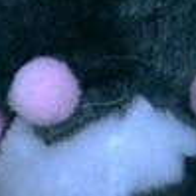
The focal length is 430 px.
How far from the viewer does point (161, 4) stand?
68 mm

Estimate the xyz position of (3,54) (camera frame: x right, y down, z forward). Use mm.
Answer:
(-16, -7, 72)

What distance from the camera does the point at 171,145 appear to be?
7.0 centimetres

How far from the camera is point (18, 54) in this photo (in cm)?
7.2

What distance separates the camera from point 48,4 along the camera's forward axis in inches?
2.67

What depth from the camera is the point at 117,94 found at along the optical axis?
7.1cm

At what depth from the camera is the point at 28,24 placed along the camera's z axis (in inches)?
2.73

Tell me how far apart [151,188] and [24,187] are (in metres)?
0.022

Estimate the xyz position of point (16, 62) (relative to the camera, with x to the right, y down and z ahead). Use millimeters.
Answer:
(-14, -6, 72)

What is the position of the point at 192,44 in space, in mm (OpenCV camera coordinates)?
(15, -8, 71)

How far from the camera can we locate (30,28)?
0.228 ft

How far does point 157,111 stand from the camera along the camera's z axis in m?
0.071

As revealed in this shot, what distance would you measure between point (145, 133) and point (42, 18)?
24mm

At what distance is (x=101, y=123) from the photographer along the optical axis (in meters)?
0.069

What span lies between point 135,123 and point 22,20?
0.079 feet
